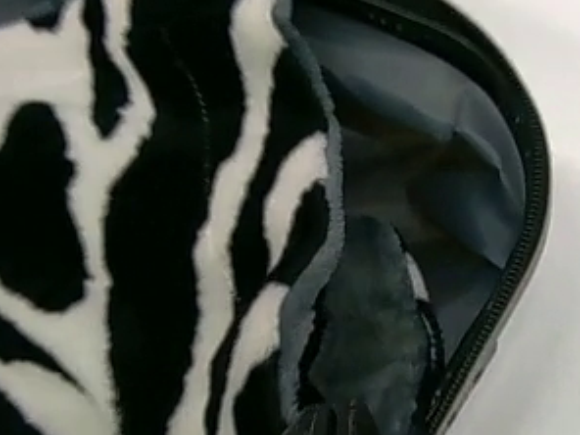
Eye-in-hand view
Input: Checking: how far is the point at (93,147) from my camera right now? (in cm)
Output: Estimated at 27.0 centimetres.
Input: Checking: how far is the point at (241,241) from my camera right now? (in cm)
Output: Estimated at 23.9 centimetres.
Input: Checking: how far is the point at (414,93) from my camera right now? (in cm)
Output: Estimated at 25.9 centimetres.
